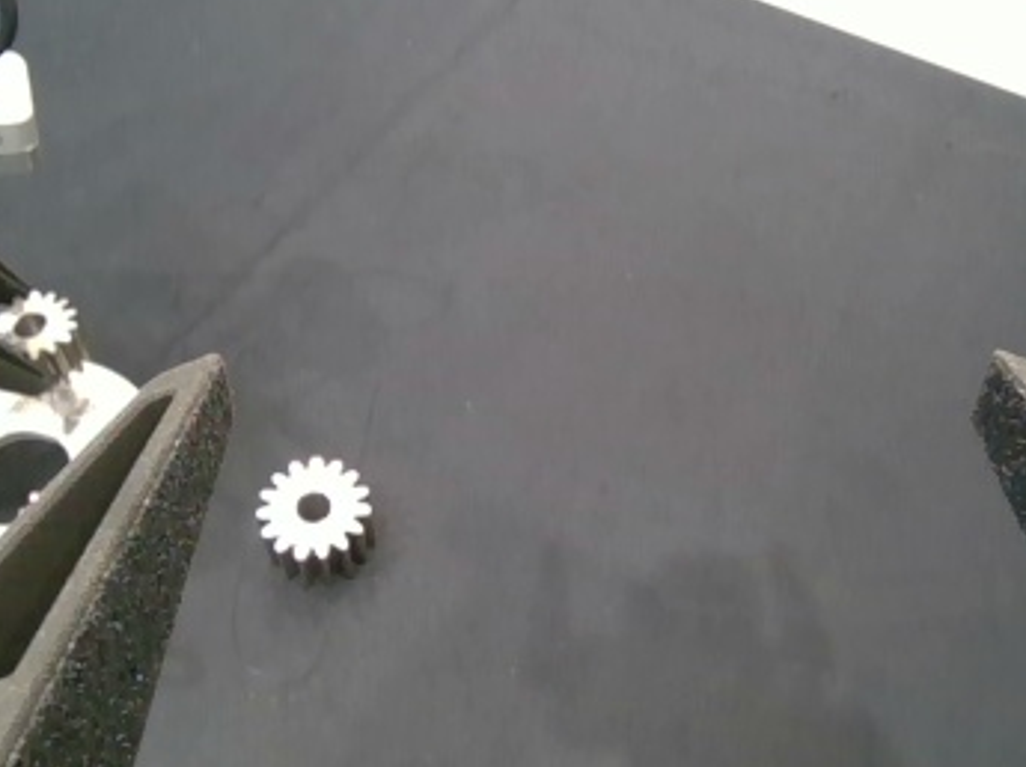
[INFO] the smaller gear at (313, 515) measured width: 0.05 m
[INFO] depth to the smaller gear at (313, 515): 0.45 m
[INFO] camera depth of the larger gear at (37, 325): 0.44 m
